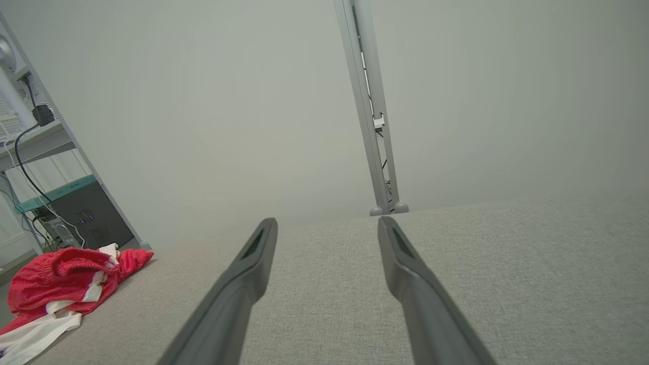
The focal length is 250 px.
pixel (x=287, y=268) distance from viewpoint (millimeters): 359
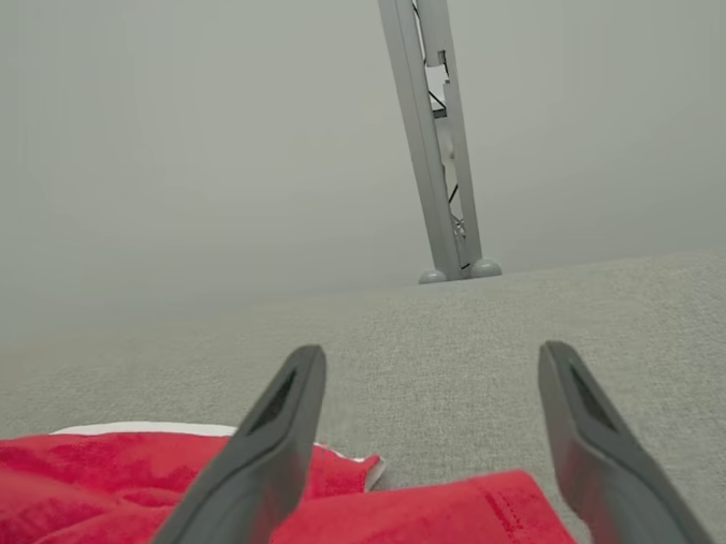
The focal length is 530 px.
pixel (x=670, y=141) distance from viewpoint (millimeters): 574
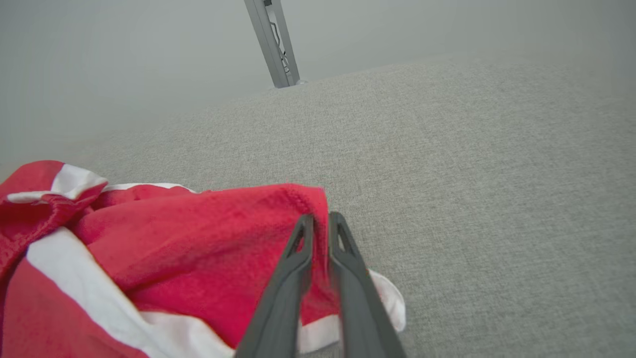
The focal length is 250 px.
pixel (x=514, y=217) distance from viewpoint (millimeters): 142
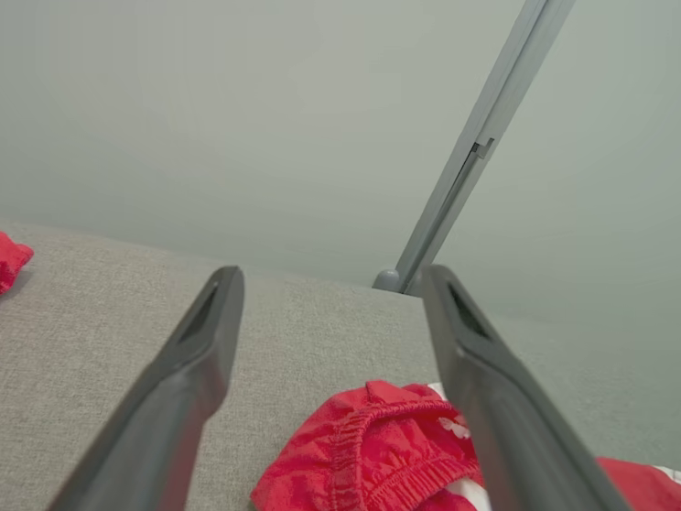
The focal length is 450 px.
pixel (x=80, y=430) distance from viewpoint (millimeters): 234
